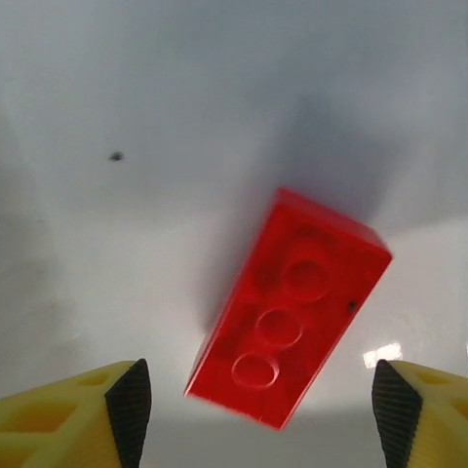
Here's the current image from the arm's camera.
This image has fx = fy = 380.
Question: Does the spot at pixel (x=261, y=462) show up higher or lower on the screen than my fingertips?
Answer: lower

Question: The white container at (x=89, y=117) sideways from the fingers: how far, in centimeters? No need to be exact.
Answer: left by 5 centimeters

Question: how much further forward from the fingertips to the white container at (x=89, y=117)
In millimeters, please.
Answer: about 47 millimeters

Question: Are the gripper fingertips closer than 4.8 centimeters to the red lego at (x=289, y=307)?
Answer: yes

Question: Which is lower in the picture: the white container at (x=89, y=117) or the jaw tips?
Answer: the jaw tips

